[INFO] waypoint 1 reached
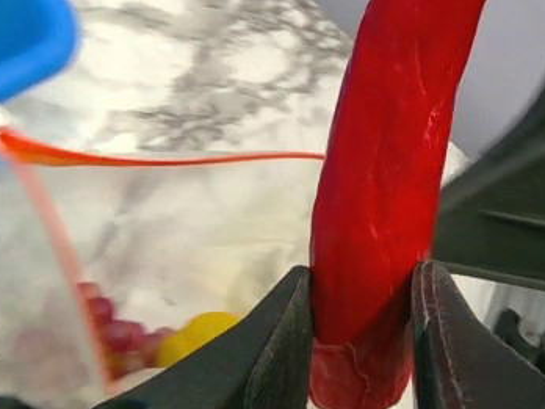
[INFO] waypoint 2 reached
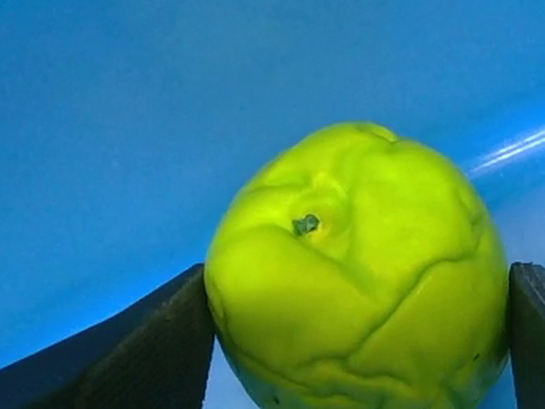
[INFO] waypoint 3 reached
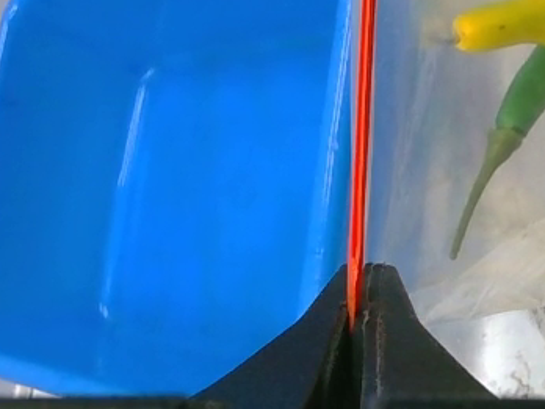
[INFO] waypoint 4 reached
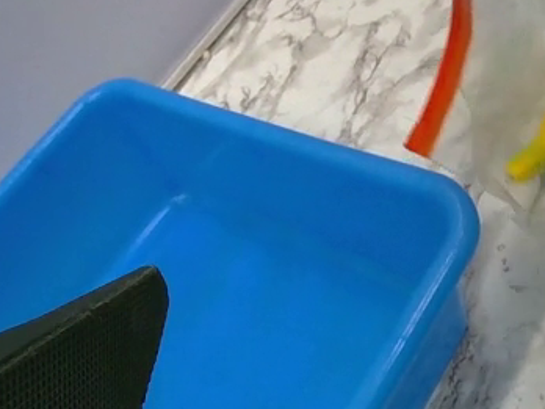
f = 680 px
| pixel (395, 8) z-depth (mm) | 696 |
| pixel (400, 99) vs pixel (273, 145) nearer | pixel (273, 145) |
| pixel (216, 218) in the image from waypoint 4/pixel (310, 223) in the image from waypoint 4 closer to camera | pixel (310, 223) in the image from waypoint 4 |
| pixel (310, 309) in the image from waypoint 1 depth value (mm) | 132 |
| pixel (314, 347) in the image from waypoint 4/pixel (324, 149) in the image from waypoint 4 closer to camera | pixel (324, 149) in the image from waypoint 4 |
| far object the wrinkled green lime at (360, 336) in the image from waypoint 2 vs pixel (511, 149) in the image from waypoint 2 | pixel (511, 149) in the image from waypoint 2 |
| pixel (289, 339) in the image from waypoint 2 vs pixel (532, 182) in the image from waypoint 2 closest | pixel (289, 339) in the image from waypoint 2 |
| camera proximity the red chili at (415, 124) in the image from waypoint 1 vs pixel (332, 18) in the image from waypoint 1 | red chili at (415, 124) in the image from waypoint 1 |
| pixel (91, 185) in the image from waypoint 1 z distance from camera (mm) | 496 |
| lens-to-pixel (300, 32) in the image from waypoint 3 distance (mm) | 525 |
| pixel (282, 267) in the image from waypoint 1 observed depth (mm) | 550 |
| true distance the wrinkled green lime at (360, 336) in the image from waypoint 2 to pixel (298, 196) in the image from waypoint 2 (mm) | 27 |
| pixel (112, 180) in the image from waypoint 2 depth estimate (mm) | 145 |
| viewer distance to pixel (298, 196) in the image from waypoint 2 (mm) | 123 |
